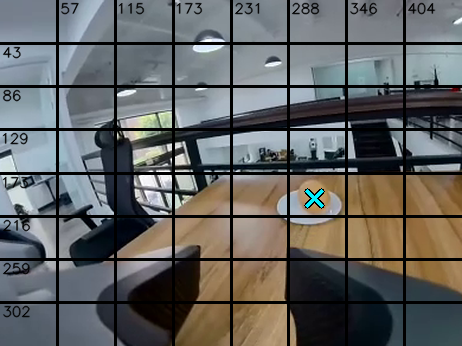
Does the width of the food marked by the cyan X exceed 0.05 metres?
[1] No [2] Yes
[2] Yes
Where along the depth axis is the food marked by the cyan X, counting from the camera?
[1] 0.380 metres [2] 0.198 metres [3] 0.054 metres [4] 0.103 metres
[1] 0.380 metres
